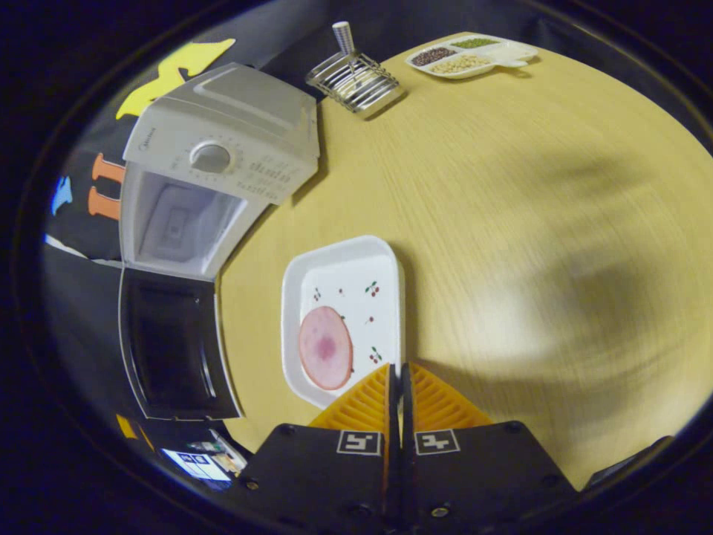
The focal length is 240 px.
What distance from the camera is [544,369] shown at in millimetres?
89

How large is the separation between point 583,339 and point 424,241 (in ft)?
0.422

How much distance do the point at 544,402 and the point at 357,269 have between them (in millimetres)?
167

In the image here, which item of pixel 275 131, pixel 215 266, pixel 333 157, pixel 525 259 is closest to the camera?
pixel 525 259

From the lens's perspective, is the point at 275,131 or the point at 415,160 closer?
the point at 415,160

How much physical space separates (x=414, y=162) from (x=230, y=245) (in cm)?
34.7

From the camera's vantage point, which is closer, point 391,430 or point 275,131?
point 391,430

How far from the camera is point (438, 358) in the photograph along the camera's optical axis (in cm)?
13.6

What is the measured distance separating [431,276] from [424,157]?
11.4cm

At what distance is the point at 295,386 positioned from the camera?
0.636ft

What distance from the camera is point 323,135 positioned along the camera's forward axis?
0.990 ft

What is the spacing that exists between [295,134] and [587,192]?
0.974ft

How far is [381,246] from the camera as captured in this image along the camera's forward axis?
0.157 metres

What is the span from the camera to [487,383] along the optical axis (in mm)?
110

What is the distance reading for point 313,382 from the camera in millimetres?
198

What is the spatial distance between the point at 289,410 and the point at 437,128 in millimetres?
386

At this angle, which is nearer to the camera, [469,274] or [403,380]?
[403,380]

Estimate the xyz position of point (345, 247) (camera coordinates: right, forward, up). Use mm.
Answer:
(-8, 179, 17)

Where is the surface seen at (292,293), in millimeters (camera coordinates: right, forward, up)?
(-63, 228, -29)

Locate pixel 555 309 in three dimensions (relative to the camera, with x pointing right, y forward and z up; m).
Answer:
(0.107, 0.095, -0.026)

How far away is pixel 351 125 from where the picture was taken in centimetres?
26.2

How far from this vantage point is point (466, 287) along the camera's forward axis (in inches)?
5.30

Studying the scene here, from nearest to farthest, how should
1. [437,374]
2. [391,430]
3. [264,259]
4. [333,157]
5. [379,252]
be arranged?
1. [391,430]
2. [437,374]
3. [379,252]
4. [333,157]
5. [264,259]
